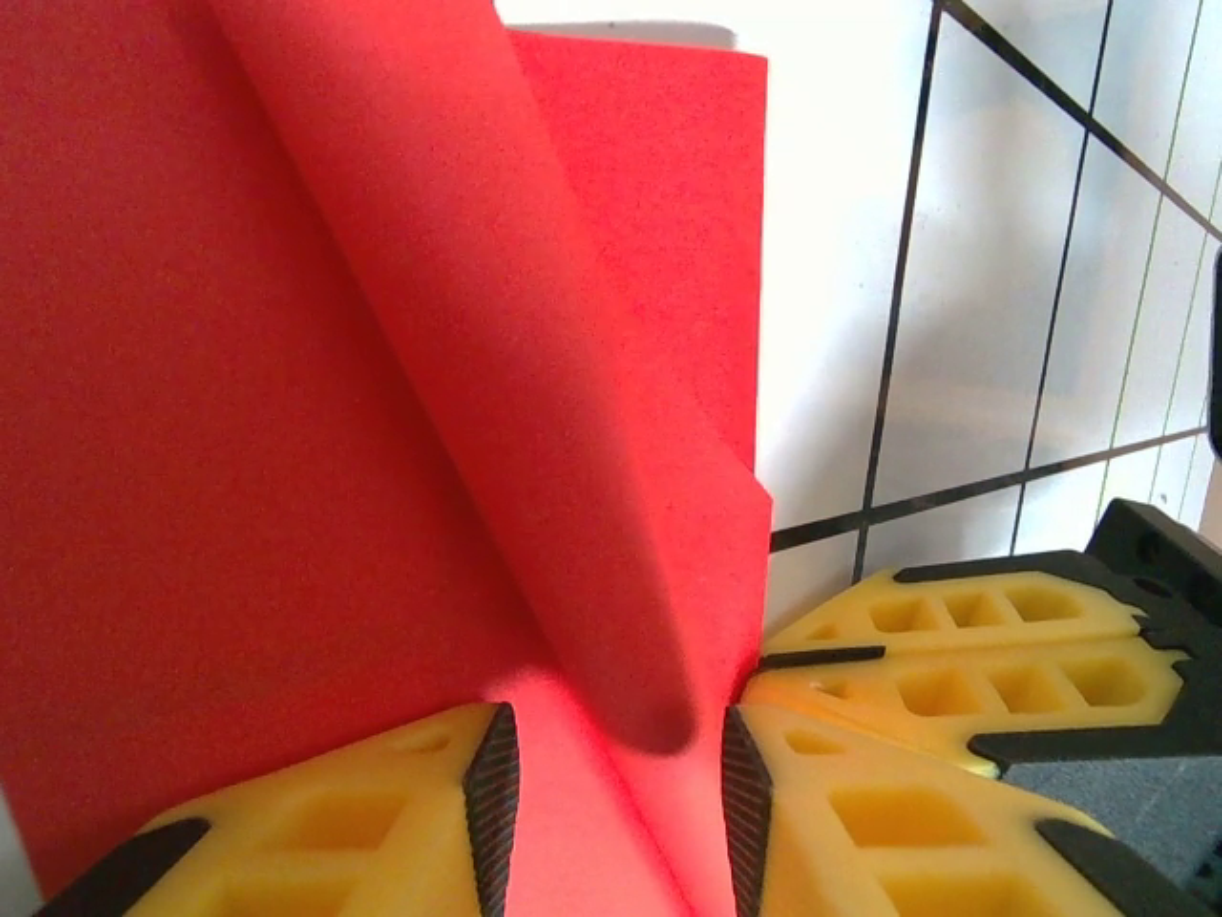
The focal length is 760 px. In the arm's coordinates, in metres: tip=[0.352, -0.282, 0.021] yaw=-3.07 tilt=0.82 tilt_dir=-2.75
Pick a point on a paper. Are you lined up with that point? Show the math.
Paper: at (289, 383)
Spot straight below the gripper: (570, 710)
Gap right in the picture ≈ -0.031 m
Gap up in the picture ≈ 0.046 m
Picture right, in the arm's axes = (cos(yaw), sin(yaw)) = (cos(-3.07), sin(-3.07)) = (-0.997, -0.072)
Picture up, in the arm's axes = (-sin(yaw), cos(yaw)) = (0.072, -0.997)
Move = gap right × picture right + gap up × picture up = -0.031 × (-0.997, -0.072) + 0.046 × (0.072, -0.997) = (0.034, -0.044) m
New position = tip + move = (0.352, -0.282) + (0.034, -0.044) = (0.386, -0.326) m
Length of the move = √(0.034² + (-0.044)²) = 0.056 m
Lined up (within 0.02 m)? 0.056 ≥ 0.02, so no
